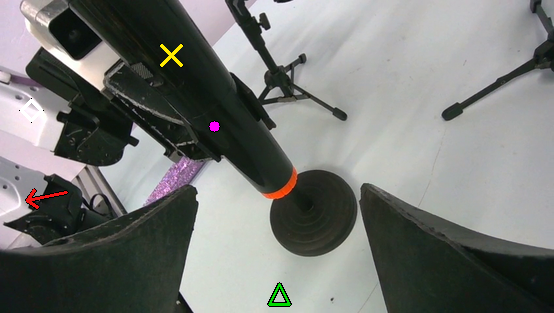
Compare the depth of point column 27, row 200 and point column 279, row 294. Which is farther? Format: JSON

{"value": "point column 27, row 200"}

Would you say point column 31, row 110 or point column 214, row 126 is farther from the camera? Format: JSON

{"value": "point column 31, row 110"}

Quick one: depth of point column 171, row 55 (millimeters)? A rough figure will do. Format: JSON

{"value_mm": 125}

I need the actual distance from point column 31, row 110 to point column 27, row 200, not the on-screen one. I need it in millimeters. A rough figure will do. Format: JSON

{"value_mm": 163}

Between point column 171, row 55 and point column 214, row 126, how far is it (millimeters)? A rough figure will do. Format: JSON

{"value_mm": 41}

